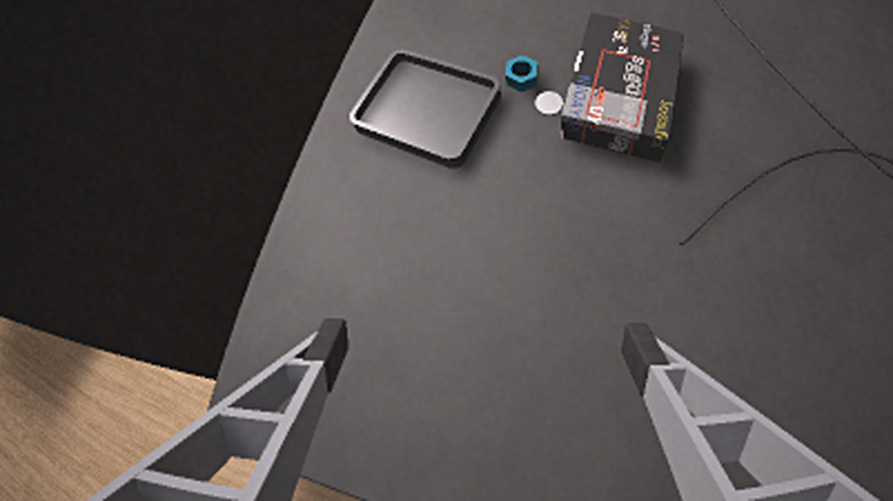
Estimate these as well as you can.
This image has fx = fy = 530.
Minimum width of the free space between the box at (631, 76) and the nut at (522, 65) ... 0.031 m
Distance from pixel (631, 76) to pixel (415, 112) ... 0.175 m
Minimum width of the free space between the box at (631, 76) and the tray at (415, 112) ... 0.057 m
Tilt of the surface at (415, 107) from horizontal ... 0 degrees
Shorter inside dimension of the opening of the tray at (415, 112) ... 0.075 m
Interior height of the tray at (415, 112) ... 0.012 m
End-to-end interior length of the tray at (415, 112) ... 0.096 m
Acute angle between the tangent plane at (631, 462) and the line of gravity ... 90 degrees
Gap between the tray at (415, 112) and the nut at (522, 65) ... 0.008 m
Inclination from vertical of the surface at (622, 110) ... 90 degrees
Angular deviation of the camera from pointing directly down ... 22 degrees
